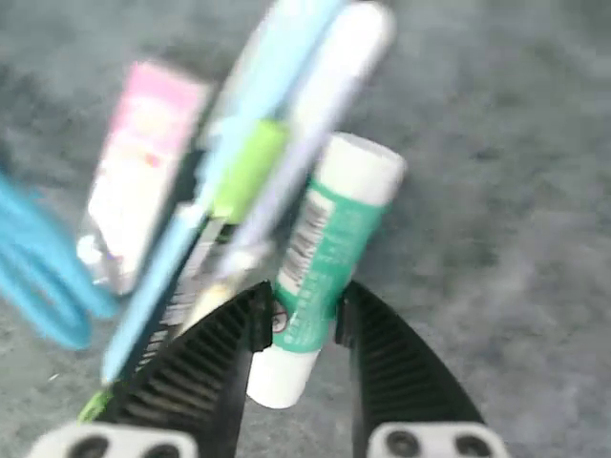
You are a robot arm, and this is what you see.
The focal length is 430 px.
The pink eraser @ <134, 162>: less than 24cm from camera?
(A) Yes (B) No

A

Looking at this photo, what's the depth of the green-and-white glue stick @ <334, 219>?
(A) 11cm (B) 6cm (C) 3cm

A

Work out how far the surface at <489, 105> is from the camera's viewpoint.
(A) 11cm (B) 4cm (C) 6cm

A

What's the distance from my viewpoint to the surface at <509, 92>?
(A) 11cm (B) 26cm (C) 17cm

A

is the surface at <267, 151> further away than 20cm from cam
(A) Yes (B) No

B

